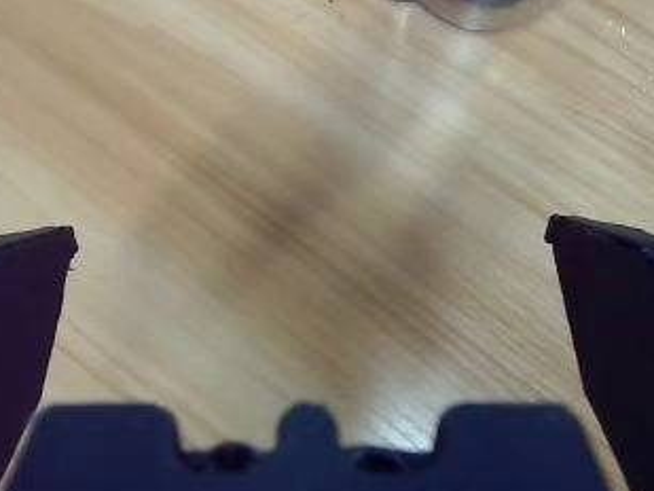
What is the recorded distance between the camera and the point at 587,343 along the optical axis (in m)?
0.109

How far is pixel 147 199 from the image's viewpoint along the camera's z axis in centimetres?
24.4

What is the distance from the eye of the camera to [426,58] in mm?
250

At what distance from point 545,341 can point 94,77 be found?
20.3cm

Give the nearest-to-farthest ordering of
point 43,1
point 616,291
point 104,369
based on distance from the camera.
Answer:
point 616,291, point 104,369, point 43,1

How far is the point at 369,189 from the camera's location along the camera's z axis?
0.242 m

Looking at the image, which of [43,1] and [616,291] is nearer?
[616,291]

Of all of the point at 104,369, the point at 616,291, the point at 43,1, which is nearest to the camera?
the point at 616,291

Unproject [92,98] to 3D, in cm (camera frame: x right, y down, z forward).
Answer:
(-9.4, -5.9, 25.2)

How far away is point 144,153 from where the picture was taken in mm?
247

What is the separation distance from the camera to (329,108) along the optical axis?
0.248 m

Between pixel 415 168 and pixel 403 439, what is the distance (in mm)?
101

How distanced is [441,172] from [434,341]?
2.54 inches

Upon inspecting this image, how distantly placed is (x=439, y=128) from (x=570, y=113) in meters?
0.050

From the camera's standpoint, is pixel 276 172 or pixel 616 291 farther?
pixel 276 172

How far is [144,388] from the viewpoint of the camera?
0.232 meters

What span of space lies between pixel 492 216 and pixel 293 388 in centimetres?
9.8

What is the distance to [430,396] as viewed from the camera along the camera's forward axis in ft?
0.752

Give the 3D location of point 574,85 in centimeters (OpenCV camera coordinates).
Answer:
(9.5, -6.1, 24.7)

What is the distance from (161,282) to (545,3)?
17.8 centimetres

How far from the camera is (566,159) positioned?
0.242 m

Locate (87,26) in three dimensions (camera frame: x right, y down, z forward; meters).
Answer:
(-0.098, -0.090, 0.257)
